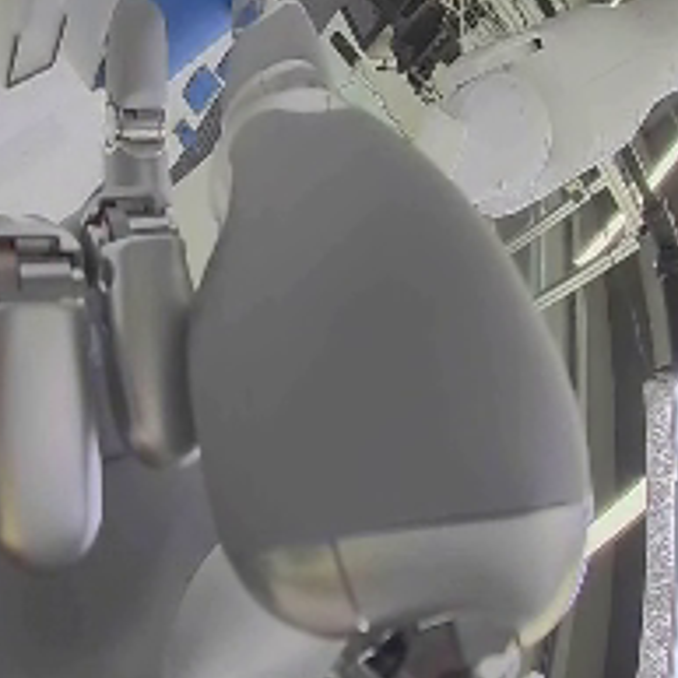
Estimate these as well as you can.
Measured from the camera, the surface at column 405, row 8 is 170 cm away.
Measured from the camera, the surface at column 605, row 93 is 37 cm away.
Measured from the camera, the surface at column 623, row 384 is 238 cm away.
Measured from the camera, the surface at column 605, row 416 is 235 cm away.
